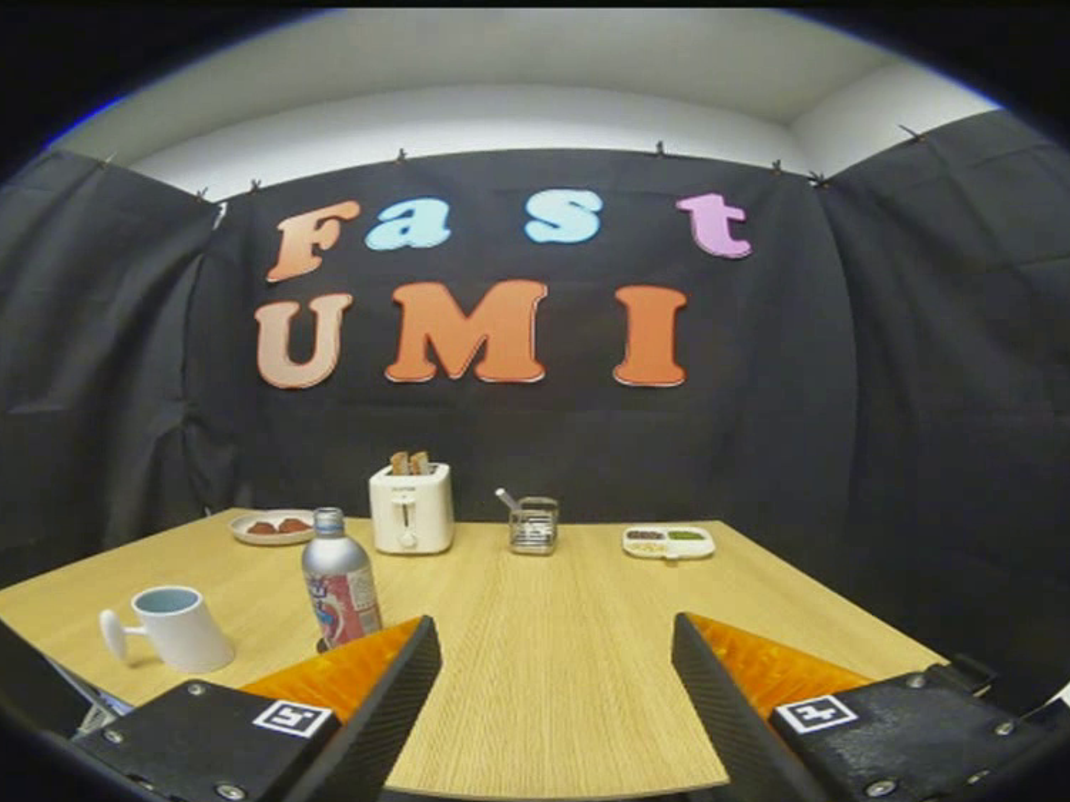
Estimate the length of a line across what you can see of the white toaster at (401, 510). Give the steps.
True size ≈ 13.7 cm
Opposite edges: (370, 512), (450, 507)
Apparent size = √((450 − 370)² + (512 − 507)²) = 80 px
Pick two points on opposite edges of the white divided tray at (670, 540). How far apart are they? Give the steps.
True size ≈ 16.7 cm
Opposite edges: (621, 541), (714, 544)
Apparent size = √((714 − 621)² + (544 − 541)²) = 93 px
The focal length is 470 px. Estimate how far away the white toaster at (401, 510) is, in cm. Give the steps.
Depth = focal length × true size / apparent size = 470 × 13.7 / 80 = 80.5 cm
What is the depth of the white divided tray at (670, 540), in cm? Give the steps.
Depth = focal length × true size / apparent size = 470 × 16.7 / 93 = 84.4 cm
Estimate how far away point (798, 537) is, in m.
0.95
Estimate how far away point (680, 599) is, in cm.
58.6
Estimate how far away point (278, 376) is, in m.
0.98
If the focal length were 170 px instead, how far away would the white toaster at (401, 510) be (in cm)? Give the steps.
Depth = focal length × true size / apparent size = 170 × 13.7 / 80 = 29.1 cm
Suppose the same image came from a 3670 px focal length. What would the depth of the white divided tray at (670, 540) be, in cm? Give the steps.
Depth = focal length × true size / apparent size = 3670 × 16.7 / 93 = 659.0 cm
